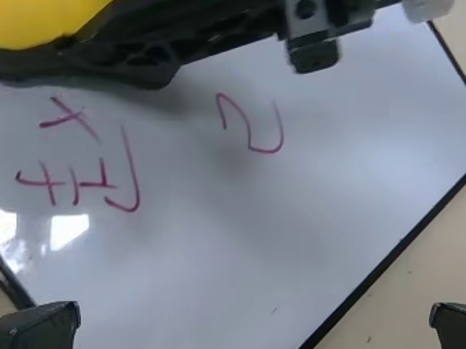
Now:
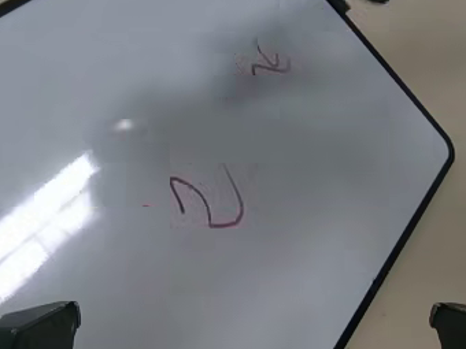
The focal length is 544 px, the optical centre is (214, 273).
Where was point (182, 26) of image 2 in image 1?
out of view
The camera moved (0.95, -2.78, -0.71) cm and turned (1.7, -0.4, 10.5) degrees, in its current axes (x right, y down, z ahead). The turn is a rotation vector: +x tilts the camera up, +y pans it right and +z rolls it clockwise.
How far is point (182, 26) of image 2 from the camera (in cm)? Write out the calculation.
In image 1: out of view, so can't triangulate
Depth ≈ 26.2 cm
